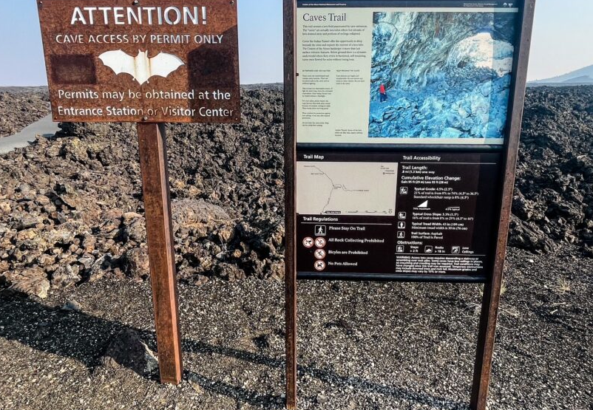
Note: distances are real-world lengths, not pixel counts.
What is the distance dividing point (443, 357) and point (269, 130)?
1249cm

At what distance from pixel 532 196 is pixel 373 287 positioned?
18.0 feet

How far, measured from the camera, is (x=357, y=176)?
8.61 ft

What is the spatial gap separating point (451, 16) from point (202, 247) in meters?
4.04

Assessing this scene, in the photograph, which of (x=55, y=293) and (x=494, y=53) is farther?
(x=55, y=293)

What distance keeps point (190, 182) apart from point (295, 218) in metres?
7.67

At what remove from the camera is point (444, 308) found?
442cm

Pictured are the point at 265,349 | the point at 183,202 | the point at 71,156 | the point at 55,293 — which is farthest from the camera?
the point at 71,156

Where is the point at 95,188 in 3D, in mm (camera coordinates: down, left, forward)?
(-352, 4133, 8635)

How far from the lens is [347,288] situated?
4893 millimetres

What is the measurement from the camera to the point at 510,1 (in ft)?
7.50

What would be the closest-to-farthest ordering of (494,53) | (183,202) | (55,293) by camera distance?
(494,53), (55,293), (183,202)

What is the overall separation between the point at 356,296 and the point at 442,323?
3.16ft

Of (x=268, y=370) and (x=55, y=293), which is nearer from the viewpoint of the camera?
(x=268, y=370)

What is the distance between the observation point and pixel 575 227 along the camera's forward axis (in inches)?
275

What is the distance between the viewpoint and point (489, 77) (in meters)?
2.42

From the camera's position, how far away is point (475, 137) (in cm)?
252

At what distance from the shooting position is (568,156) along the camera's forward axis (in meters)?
12.3

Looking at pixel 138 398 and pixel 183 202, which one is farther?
pixel 183 202

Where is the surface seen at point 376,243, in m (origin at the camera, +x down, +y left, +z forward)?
(0.25, -0.53, 2.77)

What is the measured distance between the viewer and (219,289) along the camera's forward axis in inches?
186

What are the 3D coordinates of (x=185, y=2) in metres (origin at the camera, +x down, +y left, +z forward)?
(-1.20, 0.66, 2.45)

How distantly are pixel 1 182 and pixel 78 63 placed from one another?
7.27 meters
